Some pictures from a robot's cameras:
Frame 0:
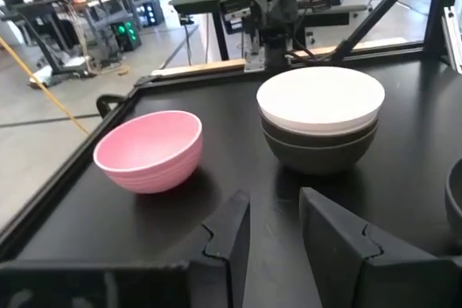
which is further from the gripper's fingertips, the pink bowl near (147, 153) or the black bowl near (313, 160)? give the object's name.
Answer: The pink bowl.
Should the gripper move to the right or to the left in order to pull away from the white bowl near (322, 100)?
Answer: Left.
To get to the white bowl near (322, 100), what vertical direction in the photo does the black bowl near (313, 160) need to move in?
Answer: Up.
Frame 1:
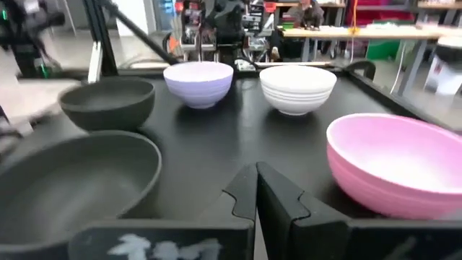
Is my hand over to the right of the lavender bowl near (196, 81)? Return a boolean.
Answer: True
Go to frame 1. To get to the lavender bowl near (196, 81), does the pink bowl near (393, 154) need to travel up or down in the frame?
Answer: Up.
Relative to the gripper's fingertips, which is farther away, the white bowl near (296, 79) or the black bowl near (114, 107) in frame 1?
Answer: The white bowl.
